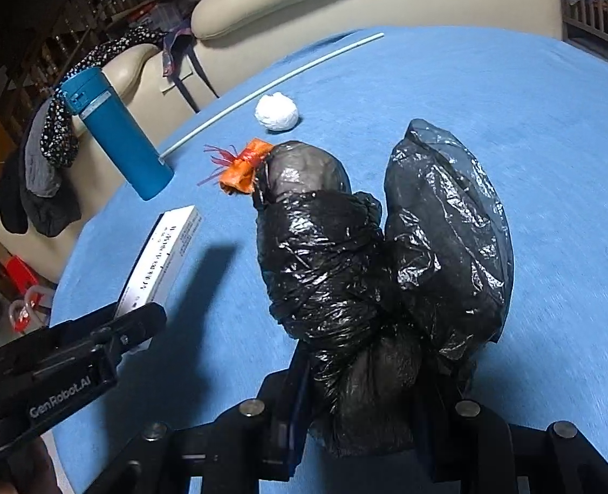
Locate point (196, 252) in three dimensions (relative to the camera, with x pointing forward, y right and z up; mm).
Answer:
(305, -102, -4)

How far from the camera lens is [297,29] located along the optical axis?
0.632 meters

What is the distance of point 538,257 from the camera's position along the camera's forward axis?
0.156 meters

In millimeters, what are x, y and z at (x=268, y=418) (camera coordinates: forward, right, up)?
(75, -10, -42)

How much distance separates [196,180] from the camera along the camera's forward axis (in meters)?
0.420

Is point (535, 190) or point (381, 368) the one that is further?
point (535, 190)

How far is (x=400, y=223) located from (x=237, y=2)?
72.6 centimetres

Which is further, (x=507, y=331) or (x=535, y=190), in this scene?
(x=535, y=190)

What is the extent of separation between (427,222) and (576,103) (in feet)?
0.972

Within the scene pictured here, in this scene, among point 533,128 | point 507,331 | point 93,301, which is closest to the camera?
point 507,331

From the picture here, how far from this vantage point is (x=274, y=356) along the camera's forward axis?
0.635ft

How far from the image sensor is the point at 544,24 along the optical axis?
1.640ft

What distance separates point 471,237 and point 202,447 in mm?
92

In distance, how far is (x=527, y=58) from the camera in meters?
0.312

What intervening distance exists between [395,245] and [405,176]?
2.2cm

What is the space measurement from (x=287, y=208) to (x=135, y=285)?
0.514 ft

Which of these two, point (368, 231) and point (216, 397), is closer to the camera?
point (368, 231)

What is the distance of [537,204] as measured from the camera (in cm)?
17.7

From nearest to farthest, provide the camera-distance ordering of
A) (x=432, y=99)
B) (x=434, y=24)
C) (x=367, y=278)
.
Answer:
(x=367, y=278) < (x=432, y=99) < (x=434, y=24)

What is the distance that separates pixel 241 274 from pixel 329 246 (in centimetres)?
17.5

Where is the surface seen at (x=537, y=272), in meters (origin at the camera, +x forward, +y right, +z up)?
(0.151, 0.128, -0.013)

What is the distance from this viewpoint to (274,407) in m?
0.078

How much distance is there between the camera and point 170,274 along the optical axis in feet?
0.669
